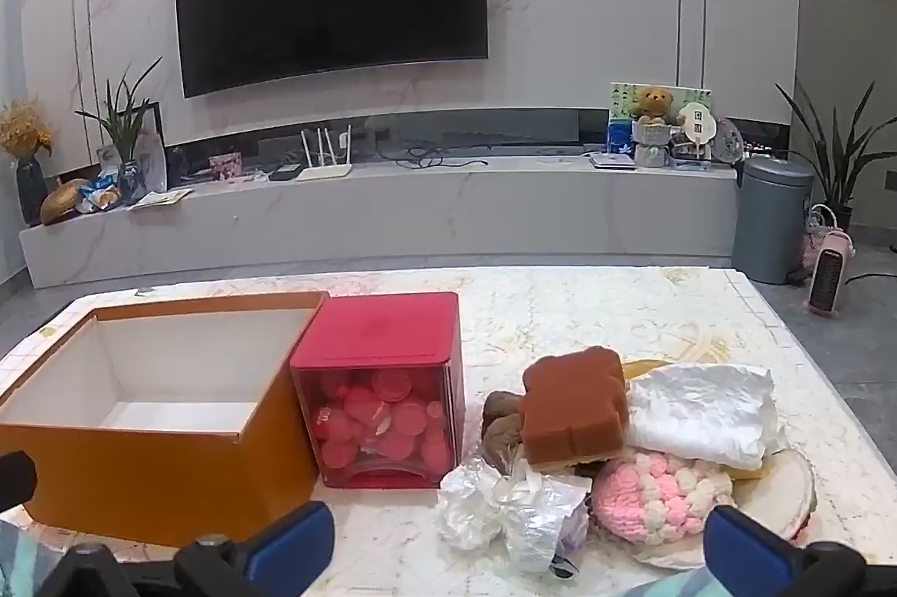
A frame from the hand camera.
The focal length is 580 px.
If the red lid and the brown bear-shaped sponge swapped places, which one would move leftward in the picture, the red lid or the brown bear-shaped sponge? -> The brown bear-shaped sponge.
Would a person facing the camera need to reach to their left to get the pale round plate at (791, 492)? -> Yes.
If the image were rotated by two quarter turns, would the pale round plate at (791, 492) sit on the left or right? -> Left.
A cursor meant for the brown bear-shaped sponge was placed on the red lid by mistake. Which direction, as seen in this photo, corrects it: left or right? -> Right.
